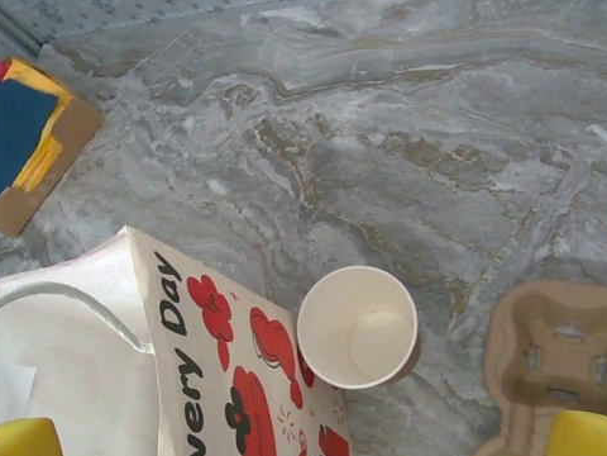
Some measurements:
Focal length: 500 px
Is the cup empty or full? The cup is empty.
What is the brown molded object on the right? A pulp cup carrier
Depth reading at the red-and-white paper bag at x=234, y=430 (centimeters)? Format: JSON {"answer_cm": 22.4}
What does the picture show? A white bag with red and black prints, a white cup, a brown pulp cup carrier and a cardboard box of colored fabric-like items sit on a gray marbled surface.
